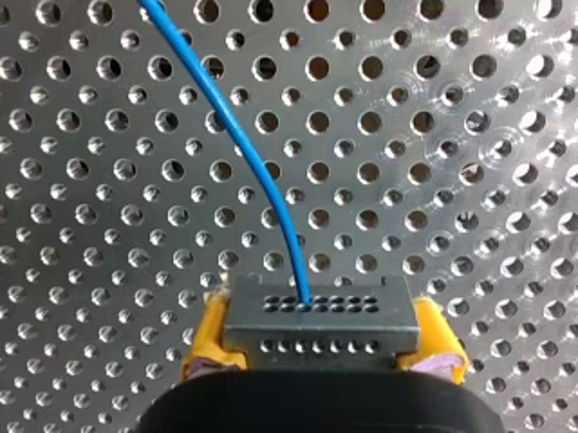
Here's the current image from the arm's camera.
What's the camera depth reading for the small grey block connector seen at (318, 316)? A rough figure will do. Reply in plain English.
It's 115 mm away.
What's the camera depth reading for point (421, 285)? A rough figure will do. Reply in plain English.
It's 231 mm away.
What's the camera depth reading for point (477, 184)? A rough figure will do. Reply in plain English.
It's 212 mm away.
